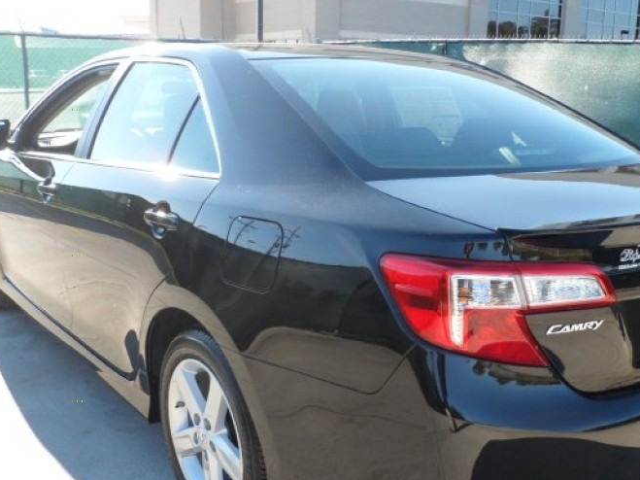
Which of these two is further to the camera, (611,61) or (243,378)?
(611,61)

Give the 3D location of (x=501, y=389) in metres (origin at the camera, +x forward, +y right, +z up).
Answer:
(1.75, 0.41, -0.34)

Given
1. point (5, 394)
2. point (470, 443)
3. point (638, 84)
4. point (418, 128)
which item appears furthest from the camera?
point (638, 84)

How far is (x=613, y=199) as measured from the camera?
209 centimetres

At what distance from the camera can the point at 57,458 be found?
318 centimetres

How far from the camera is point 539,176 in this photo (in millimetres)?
2318

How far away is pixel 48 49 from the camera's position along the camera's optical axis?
13905 millimetres

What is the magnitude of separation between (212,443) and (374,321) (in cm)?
94

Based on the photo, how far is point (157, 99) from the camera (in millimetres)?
3121

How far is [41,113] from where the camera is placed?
4168 mm

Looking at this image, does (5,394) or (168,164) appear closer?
(168,164)

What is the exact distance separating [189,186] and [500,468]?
4.55 ft

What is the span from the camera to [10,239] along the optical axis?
14.0 ft

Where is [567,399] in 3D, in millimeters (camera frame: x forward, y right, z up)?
(1800, 584, -376)

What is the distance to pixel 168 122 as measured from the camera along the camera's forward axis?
2.99m

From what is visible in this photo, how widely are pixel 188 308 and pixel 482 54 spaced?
9137 mm

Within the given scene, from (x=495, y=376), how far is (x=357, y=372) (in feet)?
1.12

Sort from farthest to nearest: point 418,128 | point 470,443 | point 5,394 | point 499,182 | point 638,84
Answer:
point 638,84, point 5,394, point 418,128, point 499,182, point 470,443

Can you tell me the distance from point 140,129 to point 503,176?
156cm

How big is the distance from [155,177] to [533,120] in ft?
4.55

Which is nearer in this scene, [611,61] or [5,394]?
[5,394]

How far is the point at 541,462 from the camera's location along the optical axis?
1769mm

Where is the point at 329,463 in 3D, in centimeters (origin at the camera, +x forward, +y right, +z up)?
(202, 2, -58)
